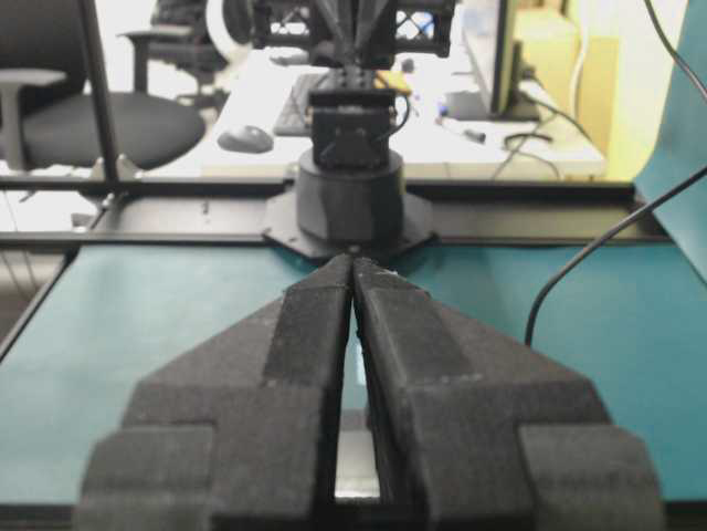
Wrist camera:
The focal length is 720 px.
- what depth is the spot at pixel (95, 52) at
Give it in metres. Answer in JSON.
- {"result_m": 0.874}
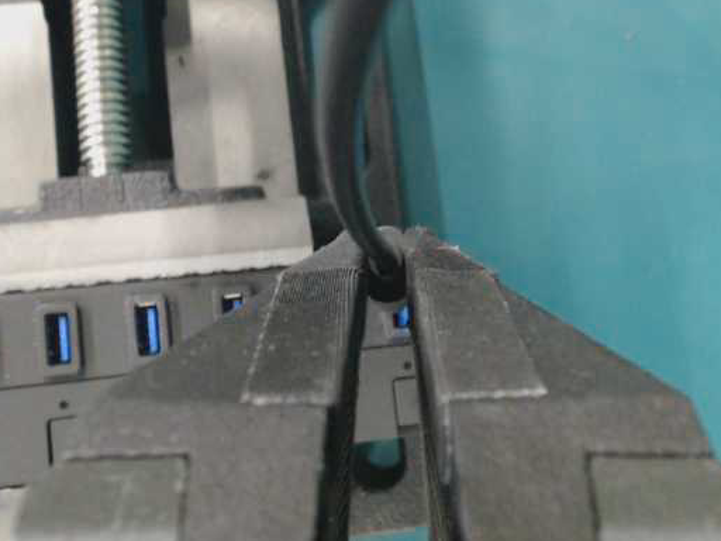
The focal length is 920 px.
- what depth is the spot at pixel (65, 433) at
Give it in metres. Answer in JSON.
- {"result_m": 0.218}
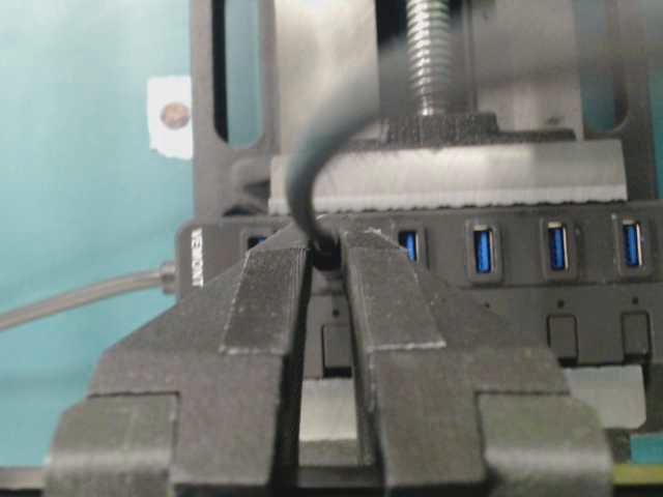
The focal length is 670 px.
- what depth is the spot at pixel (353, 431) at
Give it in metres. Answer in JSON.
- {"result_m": 0.183}
